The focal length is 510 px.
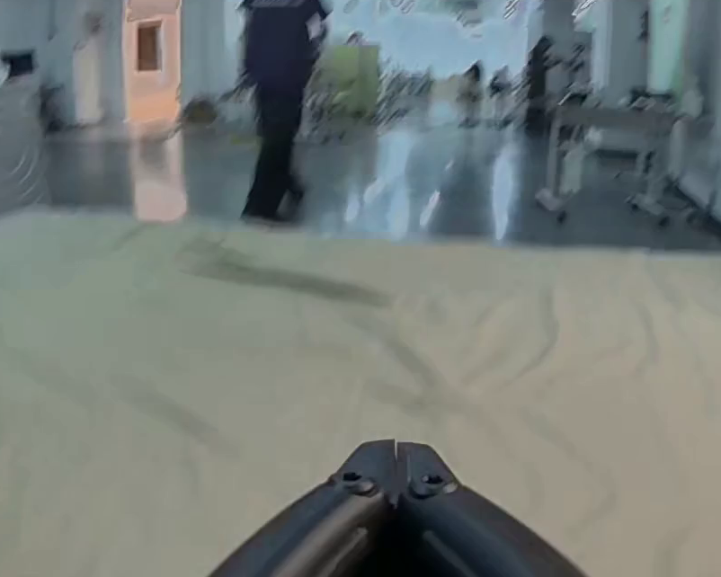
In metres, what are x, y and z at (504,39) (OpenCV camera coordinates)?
(2.021, -3.490, 6.430)

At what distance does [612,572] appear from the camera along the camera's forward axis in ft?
1.104

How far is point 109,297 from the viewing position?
2.534 ft

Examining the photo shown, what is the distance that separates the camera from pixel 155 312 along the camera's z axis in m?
0.737

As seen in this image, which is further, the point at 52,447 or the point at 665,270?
the point at 665,270

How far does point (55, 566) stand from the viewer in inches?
12.77

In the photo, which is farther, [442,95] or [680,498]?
[442,95]

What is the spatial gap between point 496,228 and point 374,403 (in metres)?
2.478

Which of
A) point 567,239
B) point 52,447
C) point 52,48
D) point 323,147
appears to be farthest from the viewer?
point 52,48

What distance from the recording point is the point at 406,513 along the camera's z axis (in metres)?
0.087

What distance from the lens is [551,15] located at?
19.938 feet

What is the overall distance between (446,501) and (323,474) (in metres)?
0.396

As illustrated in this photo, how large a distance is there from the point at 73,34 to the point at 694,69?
7686 millimetres

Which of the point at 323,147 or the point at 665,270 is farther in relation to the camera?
the point at 323,147

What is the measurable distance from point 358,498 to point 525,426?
0.473 m

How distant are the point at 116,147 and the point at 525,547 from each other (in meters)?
6.213

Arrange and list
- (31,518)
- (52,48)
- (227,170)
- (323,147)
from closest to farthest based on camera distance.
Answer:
(31,518)
(227,170)
(323,147)
(52,48)

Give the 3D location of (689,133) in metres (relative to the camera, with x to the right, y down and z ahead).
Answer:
(2.690, -1.214, 3.472)

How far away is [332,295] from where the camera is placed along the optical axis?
0.820m

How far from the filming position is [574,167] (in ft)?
11.682

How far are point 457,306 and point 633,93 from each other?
3.416 metres

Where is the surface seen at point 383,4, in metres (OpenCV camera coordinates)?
(0.291, -4.047, 6.550)

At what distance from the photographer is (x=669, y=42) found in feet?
10.719
